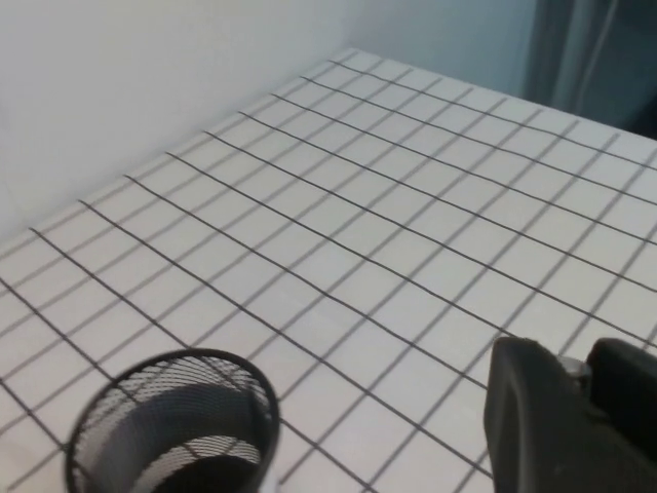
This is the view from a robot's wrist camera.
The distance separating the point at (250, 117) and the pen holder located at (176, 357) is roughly 39.8 cm.
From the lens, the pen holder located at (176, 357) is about 28.4 cm away.
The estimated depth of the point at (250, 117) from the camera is 63.6 cm.
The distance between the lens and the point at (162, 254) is 49.2 cm.
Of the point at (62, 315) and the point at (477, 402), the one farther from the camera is the point at (62, 315).
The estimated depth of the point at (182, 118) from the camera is 60.2 cm.
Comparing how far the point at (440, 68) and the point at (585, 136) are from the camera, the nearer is the point at (585, 136).
